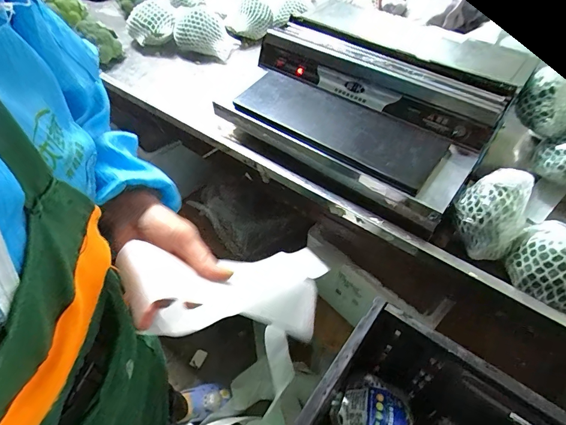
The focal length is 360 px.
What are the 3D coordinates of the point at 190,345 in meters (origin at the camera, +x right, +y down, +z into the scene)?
(-0.325, 0.465, 1.258)

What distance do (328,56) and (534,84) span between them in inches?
16.61

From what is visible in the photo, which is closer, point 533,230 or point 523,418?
point 523,418

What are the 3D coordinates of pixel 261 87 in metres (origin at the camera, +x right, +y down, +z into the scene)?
(-0.046, -0.268, 0.770)

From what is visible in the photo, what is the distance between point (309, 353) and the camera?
3.895 ft

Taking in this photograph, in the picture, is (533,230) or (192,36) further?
(192,36)

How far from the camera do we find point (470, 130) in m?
0.639

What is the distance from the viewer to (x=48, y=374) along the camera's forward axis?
24.4 cm

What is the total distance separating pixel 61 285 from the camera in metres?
0.239

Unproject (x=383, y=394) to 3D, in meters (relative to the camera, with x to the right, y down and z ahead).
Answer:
(0.145, 0.261, 0.518)

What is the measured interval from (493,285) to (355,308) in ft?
1.060

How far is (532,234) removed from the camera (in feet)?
1.768

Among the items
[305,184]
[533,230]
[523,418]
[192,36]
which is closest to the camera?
[523,418]

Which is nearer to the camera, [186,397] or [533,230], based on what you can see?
[533,230]

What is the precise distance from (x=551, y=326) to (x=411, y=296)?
0.221m

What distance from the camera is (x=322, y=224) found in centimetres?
72.4

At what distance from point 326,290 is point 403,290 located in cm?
23.1

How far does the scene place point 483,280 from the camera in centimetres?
54.5

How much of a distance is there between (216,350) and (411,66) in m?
1.063

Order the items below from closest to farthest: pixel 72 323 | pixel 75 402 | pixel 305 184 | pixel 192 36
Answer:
1. pixel 72 323
2. pixel 75 402
3. pixel 305 184
4. pixel 192 36

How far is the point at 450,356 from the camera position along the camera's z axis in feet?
1.474

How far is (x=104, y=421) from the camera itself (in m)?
0.377

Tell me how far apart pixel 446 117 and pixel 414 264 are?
27.6 cm
